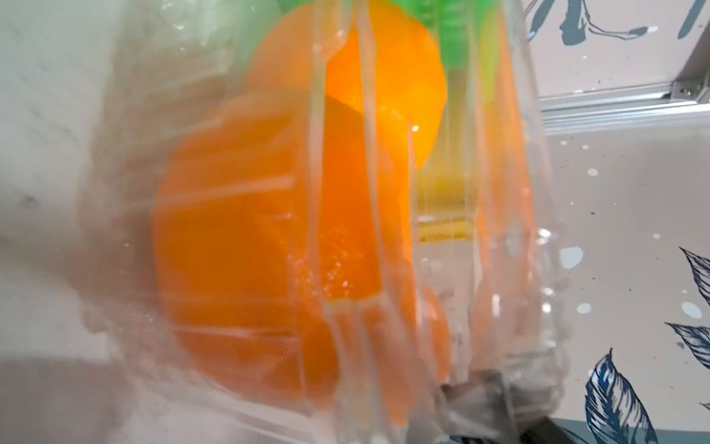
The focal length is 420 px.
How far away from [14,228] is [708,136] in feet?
2.69

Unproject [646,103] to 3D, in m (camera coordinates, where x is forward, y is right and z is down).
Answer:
(0.698, 0.410, -0.155)

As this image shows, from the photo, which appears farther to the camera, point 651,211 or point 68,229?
point 651,211

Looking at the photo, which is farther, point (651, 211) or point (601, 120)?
point (601, 120)

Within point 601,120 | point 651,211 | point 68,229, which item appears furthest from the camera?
point 601,120

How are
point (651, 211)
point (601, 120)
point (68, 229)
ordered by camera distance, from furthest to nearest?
point (601, 120) > point (651, 211) > point (68, 229)

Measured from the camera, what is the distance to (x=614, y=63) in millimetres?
669

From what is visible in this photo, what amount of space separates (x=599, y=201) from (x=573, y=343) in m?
0.20

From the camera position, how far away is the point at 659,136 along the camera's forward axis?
69.4 cm

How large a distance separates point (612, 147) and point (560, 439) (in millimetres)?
691

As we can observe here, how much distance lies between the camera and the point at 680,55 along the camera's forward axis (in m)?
0.66

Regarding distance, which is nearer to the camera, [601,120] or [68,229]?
[68,229]

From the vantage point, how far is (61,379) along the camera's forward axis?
8.2 cm

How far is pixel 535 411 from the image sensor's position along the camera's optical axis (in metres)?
0.11

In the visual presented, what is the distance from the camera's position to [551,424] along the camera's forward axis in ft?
0.36

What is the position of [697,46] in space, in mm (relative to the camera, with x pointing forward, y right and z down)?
(642, 432, -208)

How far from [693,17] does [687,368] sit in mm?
396

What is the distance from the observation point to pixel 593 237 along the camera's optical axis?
0.64m

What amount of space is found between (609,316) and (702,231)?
0.15 m

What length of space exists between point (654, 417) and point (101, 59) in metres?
0.64

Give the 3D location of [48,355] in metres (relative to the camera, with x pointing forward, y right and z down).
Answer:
(0.079, -0.066, 0.027)

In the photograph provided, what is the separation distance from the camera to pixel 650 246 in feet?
2.03

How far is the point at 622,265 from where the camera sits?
61.6 centimetres
